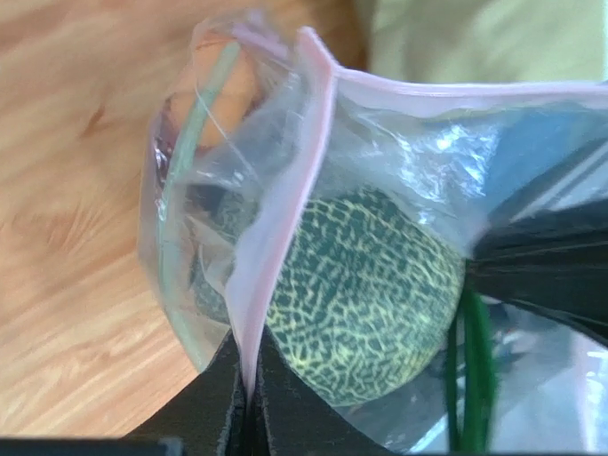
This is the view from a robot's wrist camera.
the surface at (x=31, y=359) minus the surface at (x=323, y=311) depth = 6 inches
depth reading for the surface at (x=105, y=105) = 14 inches
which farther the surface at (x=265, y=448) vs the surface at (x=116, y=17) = the surface at (x=116, y=17)
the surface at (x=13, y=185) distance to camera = 13 inches
